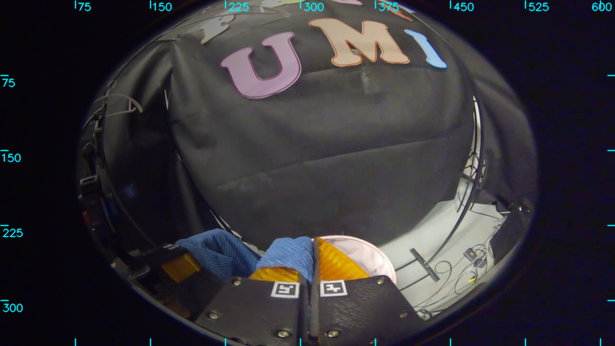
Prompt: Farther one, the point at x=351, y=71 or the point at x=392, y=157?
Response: The point at x=392, y=157

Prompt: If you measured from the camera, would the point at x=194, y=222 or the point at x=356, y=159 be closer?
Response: The point at x=356, y=159

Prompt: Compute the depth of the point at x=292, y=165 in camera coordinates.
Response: 20.3 inches

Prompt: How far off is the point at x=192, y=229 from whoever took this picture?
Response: 23.0 inches

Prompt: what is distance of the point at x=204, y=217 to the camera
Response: 24.3 inches

